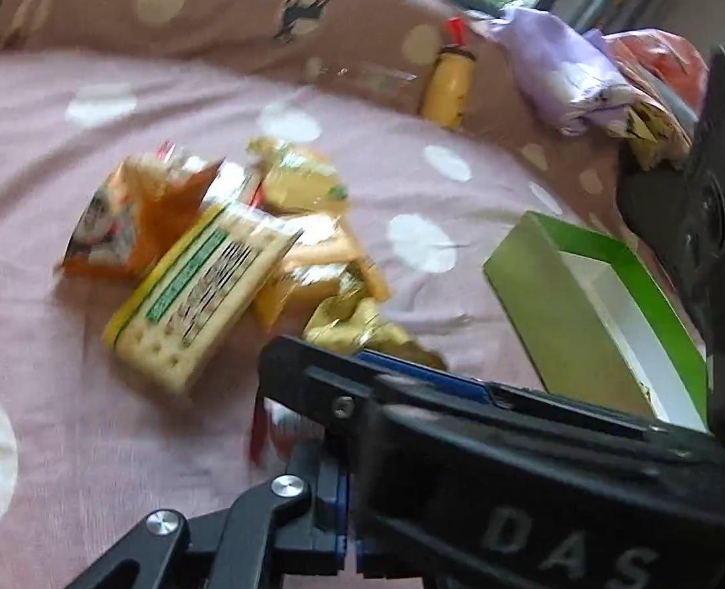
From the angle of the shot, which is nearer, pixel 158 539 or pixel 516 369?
pixel 158 539

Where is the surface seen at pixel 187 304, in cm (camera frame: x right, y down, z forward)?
(-8.5, 0.4, 18.4)

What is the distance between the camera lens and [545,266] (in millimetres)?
293

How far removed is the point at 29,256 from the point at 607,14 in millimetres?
1590

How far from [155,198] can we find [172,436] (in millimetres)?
124

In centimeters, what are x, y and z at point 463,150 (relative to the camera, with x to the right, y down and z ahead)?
(14.3, -20.5, 54.0)

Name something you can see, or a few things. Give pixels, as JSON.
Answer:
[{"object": "green box", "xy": [593, 297]}]

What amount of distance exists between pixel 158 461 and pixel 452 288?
0.248 m

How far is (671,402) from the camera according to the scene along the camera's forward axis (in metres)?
0.337

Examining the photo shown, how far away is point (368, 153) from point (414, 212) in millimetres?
95

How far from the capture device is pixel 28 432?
0.429 feet

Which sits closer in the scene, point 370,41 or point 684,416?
point 684,416

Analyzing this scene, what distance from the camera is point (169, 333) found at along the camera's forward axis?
17.5cm

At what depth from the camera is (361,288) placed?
0.209 meters

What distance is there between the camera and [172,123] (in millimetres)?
315

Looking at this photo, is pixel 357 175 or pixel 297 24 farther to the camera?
pixel 297 24

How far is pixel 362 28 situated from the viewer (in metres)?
0.511

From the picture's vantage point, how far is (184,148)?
30.0 cm
